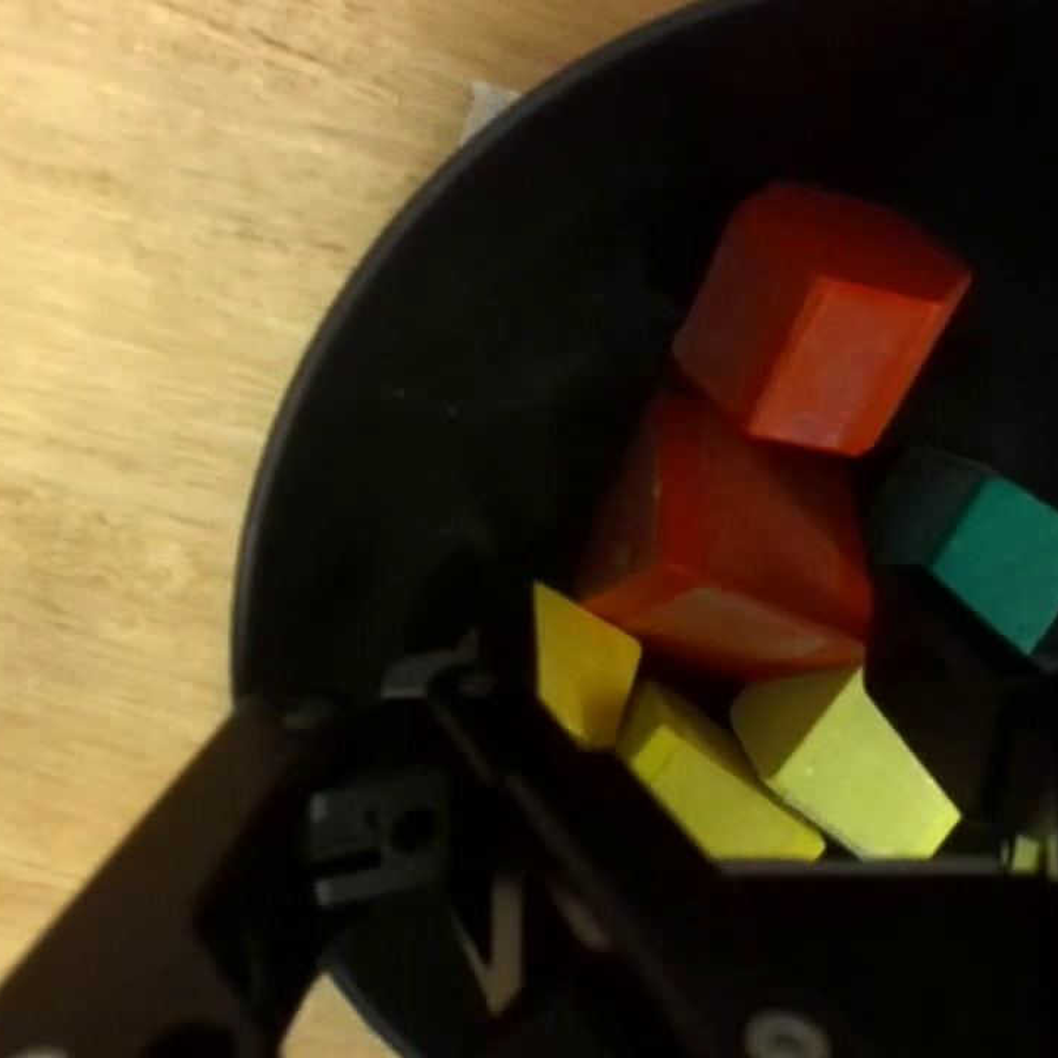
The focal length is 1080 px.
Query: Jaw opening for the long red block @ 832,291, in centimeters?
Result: roughly 3.4 centimeters
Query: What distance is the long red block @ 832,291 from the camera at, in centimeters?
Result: roughly 14.4 centimeters
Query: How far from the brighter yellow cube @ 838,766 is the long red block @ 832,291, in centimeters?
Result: roughly 7.2 centimeters
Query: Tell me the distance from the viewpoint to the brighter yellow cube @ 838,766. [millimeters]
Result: roughly 165 millimeters
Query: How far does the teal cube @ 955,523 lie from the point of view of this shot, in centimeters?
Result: roughly 16.7 centimeters
